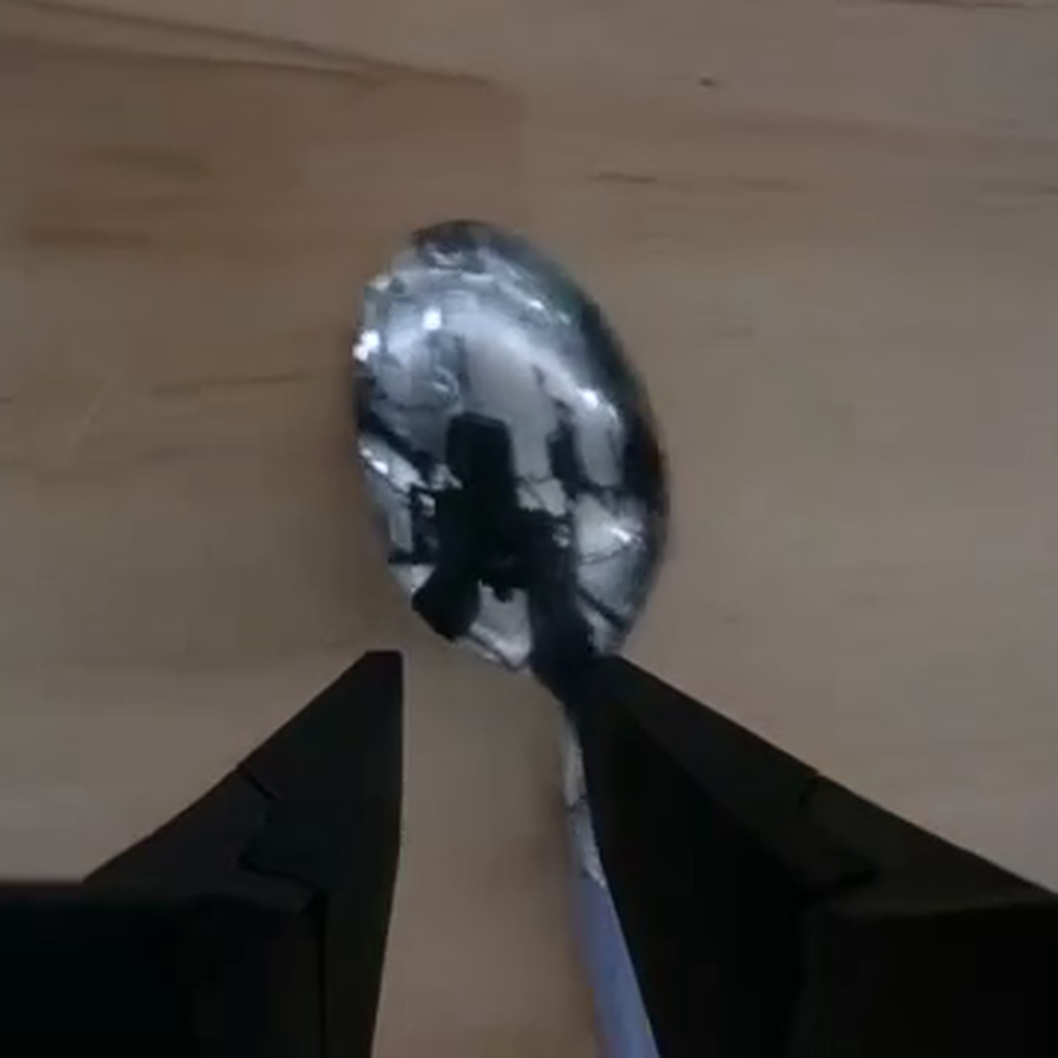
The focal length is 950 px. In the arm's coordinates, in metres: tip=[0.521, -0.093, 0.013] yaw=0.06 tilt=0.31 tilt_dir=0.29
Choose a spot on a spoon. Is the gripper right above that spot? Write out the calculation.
Spoon: pixel (512, 465)
Spot straight below the gripper: (458, 648)
Error right in the picture: about 0.002 m
Error up in the picture: about 0.027 m
Picture right, in the arm's axes = (cos(yaw), sin(yaw)) = (cos(0.06), sin(0.06)) = (0.998, 0.060)
Picture up, in the arm's axes = (-sin(yaw), cos(yaw)) = (-0.060, 0.998)
Move = error right * picture right + error up * picture up = 0.002 * (0.998, 0.060) + 0.027 * (-0.060, 0.998) = (0.000, 0.027) m
Target = tip + move = (0.521, -0.093) + (0.000, 0.027) = (0.521, -0.066) m
Length of the move = sqrt(0.000^2 + 0.027^2) = 0.027 m
Lined up (within 0.02 m)? 0.027 >= 0.02, so no
